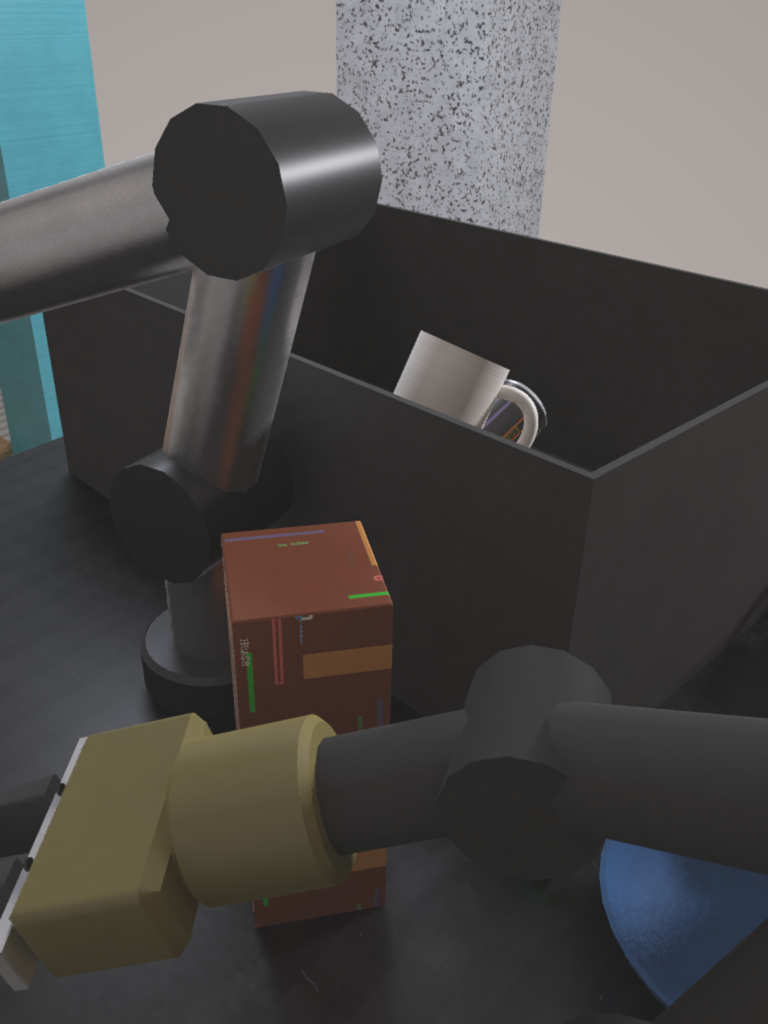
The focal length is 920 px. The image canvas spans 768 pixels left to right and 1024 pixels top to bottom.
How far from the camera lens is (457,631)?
56.3cm

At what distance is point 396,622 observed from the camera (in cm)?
60.6

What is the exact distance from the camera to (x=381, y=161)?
2916 millimetres

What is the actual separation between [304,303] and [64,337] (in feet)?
1.026

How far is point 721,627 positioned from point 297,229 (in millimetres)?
430

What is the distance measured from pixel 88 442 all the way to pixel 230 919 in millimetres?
518

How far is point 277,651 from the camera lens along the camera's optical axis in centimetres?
39.3

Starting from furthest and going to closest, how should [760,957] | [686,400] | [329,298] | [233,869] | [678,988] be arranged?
[329,298], [686,400], [678,988], [233,869], [760,957]

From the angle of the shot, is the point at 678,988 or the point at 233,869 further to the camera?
the point at 678,988

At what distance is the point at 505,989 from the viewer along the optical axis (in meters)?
0.450

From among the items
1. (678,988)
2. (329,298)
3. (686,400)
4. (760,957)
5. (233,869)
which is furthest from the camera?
(329,298)

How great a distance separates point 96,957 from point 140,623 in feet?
1.369

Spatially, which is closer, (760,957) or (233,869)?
(760,957)

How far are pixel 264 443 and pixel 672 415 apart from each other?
0.462 m

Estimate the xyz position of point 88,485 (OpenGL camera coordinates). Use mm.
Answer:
(-291, 26, -902)

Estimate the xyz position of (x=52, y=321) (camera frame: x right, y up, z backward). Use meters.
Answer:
(-0.303, 0.174, -0.837)

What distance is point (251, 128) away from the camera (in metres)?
0.406

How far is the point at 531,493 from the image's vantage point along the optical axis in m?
0.481

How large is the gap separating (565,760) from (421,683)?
337 mm

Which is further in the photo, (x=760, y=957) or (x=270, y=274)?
(x=270, y=274)

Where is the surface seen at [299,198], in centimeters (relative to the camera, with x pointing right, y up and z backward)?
(-3.9, 14.4, -42.1)

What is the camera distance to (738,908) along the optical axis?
488 mm

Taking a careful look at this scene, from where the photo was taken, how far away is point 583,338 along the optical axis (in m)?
0.899
